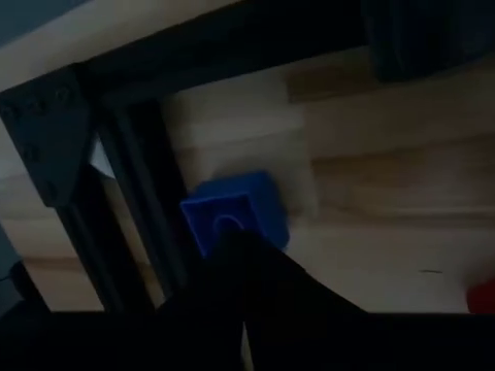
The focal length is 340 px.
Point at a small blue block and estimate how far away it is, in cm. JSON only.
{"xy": [233, 209], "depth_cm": 12.5}
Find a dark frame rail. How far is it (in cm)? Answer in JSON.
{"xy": [134, 164], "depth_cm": 13.8}
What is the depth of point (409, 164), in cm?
10.8
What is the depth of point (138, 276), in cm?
19.8
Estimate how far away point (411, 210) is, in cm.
11.5
